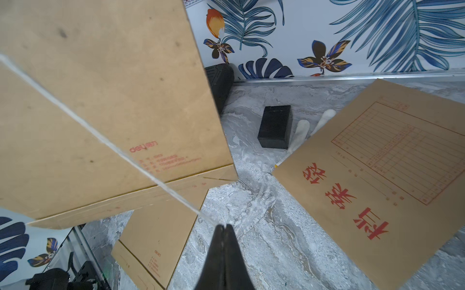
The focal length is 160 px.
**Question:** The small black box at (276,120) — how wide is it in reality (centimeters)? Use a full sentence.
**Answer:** To grasp the small black box at (276,120), the gripper must open about 7.6 centimeters.

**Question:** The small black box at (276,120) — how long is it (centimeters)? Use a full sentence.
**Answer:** From one end to the other, the small black box at (276,120) is roughly 10.7 centimeters.

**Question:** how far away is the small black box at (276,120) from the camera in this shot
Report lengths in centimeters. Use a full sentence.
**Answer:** The depth of the small black box at (276,120) is 42.2 centimeters.

